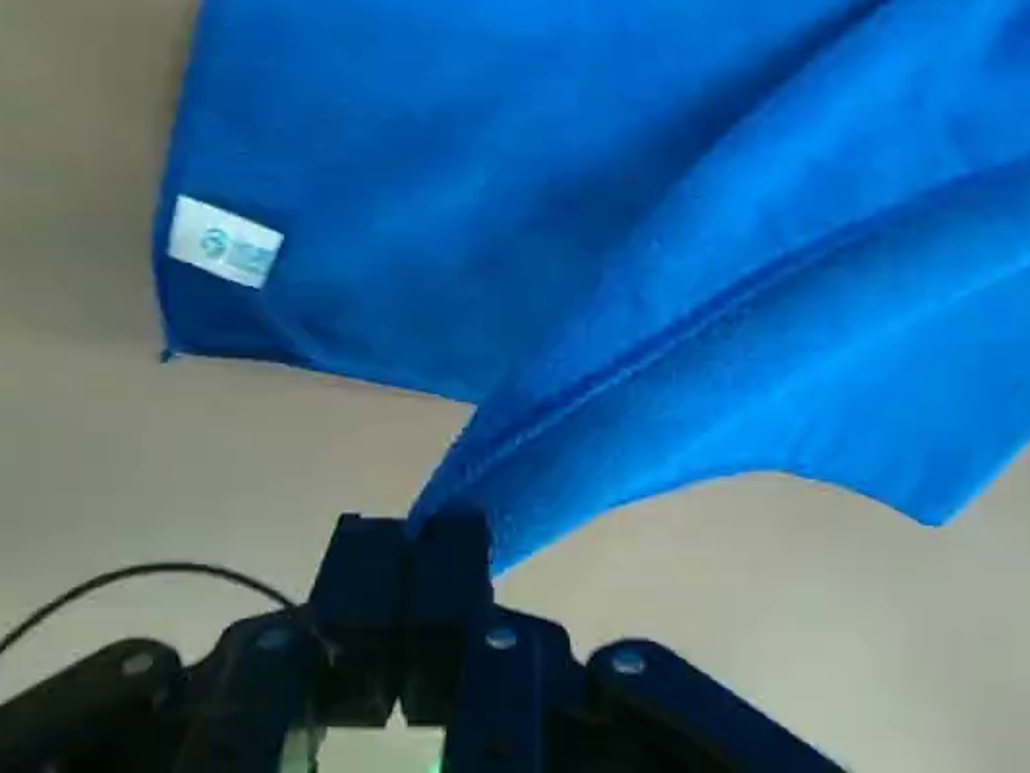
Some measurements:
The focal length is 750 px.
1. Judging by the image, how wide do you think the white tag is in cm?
2.1cm
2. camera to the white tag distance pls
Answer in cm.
24.9cm
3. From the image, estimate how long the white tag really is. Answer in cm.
3.4cm
